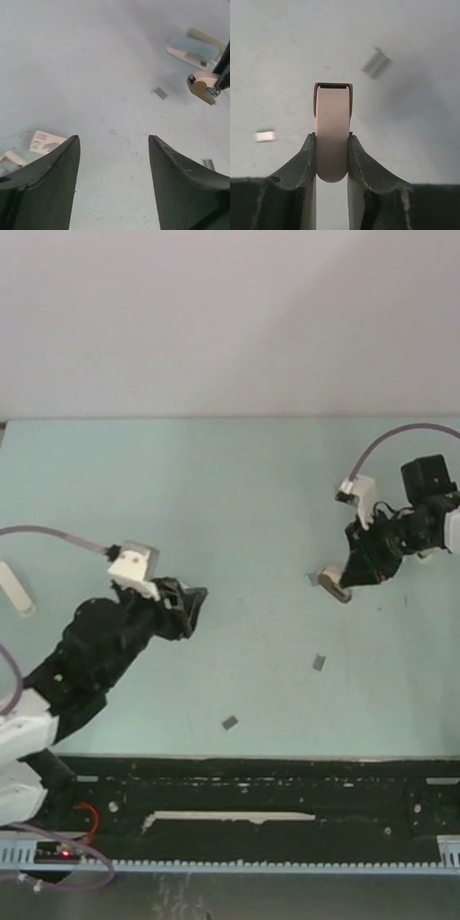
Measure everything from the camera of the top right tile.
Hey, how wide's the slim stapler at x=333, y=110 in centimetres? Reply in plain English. About 2.2 centimeters across.
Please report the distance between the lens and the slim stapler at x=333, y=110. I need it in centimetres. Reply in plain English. Estimated at 13.5 centimeters.
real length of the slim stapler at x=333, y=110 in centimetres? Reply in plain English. Roughly 6.7 centimeters at its longest.
